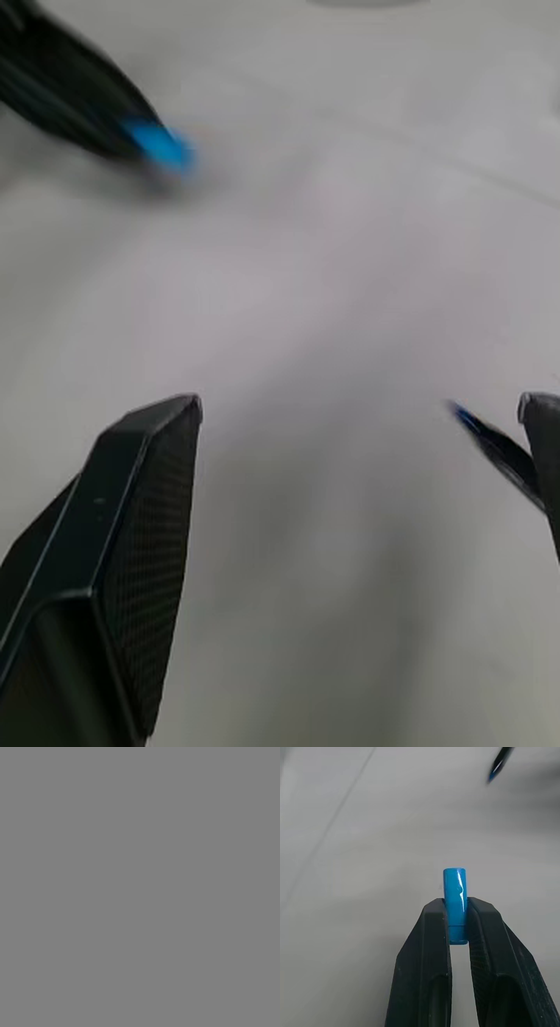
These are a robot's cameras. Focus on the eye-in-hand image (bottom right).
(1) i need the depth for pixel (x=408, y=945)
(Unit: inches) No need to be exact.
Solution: approx. 3 in
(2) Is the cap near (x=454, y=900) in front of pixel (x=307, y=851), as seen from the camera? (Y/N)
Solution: Y
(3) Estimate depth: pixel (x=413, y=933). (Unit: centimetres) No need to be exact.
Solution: approx. 7 cm
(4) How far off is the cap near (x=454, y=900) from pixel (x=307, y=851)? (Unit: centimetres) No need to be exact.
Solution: approx. 16 cm
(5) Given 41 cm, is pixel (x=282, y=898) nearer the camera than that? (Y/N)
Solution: Y
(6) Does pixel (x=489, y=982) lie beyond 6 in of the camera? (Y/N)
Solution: N
